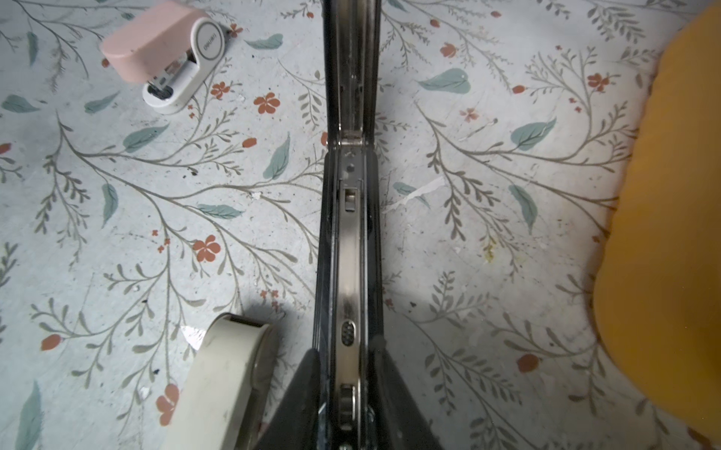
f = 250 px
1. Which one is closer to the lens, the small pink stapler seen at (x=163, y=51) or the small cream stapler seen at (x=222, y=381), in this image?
the small cream stapler
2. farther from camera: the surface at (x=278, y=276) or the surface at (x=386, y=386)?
the surface at (x=278, y=276)
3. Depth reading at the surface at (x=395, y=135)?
160 millimeters
